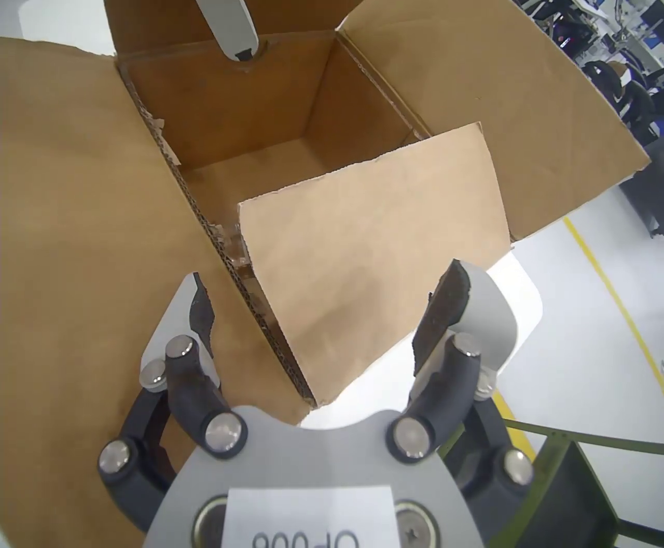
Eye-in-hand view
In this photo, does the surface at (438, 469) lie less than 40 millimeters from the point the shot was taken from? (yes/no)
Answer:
No
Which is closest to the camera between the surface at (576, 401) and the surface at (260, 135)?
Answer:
The surface at (260, 135)
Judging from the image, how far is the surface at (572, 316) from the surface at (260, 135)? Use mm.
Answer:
1966 millimeters
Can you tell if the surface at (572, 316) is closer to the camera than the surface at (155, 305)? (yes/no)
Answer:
No
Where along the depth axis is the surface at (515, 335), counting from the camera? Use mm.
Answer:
77 millimeters
